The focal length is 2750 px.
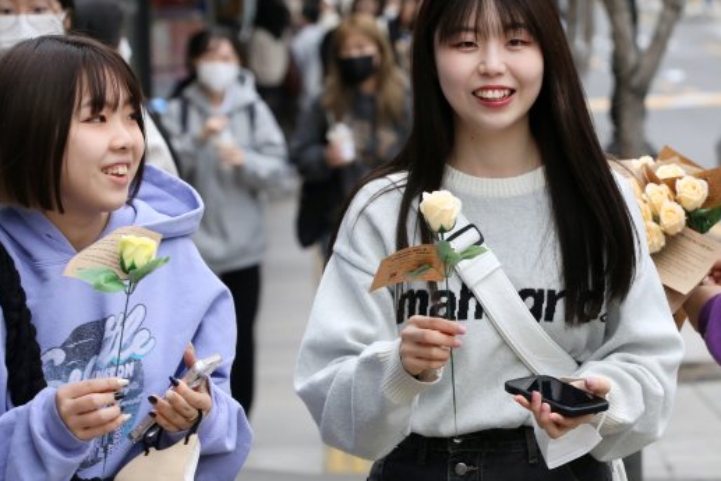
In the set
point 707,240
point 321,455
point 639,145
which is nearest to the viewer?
point 707,240

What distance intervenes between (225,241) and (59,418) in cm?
731

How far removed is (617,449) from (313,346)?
61cm

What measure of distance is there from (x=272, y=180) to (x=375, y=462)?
6.68 metres

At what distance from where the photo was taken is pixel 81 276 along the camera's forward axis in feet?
14.4

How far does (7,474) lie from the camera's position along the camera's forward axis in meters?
4.49

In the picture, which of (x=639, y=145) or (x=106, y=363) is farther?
(x=639, y=145)

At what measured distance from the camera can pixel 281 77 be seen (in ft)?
93.7

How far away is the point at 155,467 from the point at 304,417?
9195 millimetres

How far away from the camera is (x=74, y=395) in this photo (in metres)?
4.36

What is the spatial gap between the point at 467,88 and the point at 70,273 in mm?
1094

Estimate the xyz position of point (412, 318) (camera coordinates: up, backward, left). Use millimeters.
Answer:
(-136, -4782, -90)

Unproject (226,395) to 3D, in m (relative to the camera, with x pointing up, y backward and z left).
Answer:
(-0.27, -4.89, 0.24)

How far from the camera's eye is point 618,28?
14554 mm

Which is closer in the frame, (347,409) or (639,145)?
(347,409)

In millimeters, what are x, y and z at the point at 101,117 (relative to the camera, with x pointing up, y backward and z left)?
(217, -4861, 457)

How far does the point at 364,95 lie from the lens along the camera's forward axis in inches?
535

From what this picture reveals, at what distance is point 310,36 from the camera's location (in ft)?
100

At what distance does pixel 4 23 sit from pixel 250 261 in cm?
383

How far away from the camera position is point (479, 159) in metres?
5.36

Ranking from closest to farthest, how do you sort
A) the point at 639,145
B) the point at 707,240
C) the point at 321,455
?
the point at 707,240, the point at 321,455, the point at 639,145

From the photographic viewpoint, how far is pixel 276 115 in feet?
93.0
